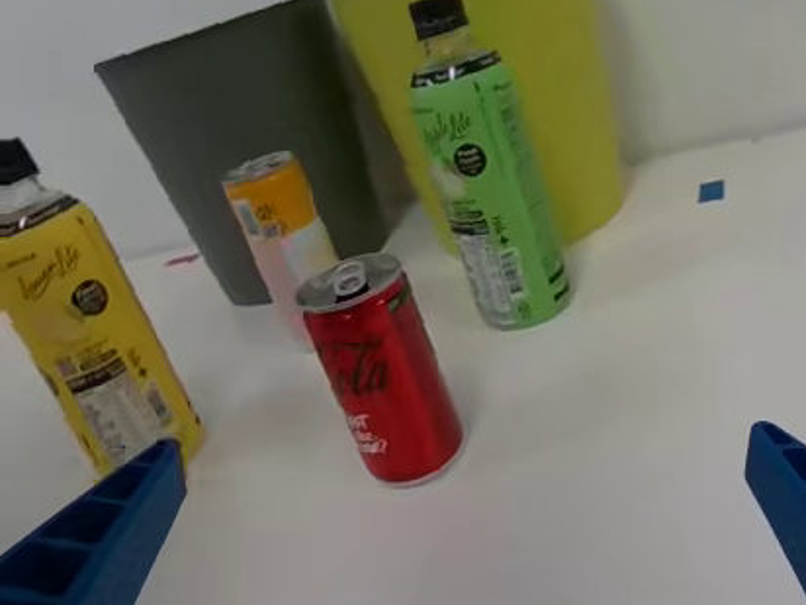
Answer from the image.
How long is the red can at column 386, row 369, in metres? 0.113 m
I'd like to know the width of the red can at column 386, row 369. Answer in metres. 0.050 m
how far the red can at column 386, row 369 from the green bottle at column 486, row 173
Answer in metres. 0.145 m
